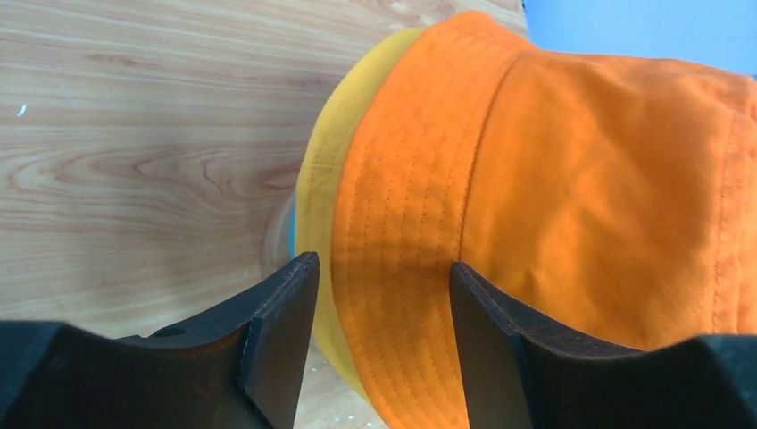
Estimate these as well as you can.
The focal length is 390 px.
The orange hat located at [544, 165] lies to the gripper's right.
The axial distance from the jaws to the orange hat located at [544, 165] is 0.023 m.
